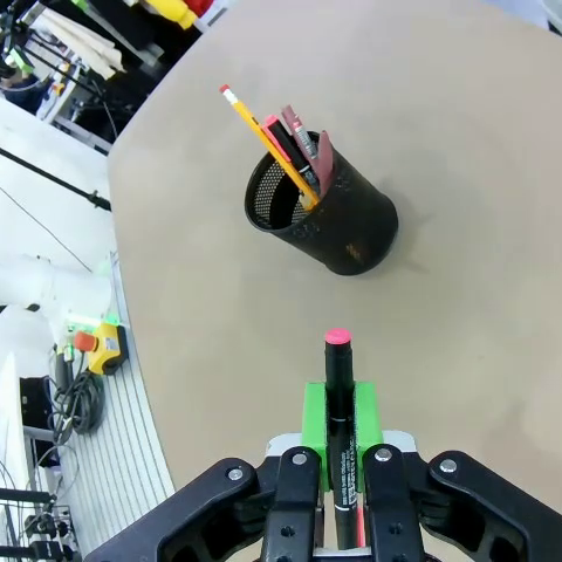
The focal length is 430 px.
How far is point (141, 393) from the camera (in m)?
0.715
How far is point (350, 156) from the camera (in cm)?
41.0
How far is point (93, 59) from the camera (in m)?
1.428
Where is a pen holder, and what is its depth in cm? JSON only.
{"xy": [349, 231], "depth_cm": 31.4}
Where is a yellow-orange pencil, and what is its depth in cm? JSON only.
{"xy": [242, 110], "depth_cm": 30.3}
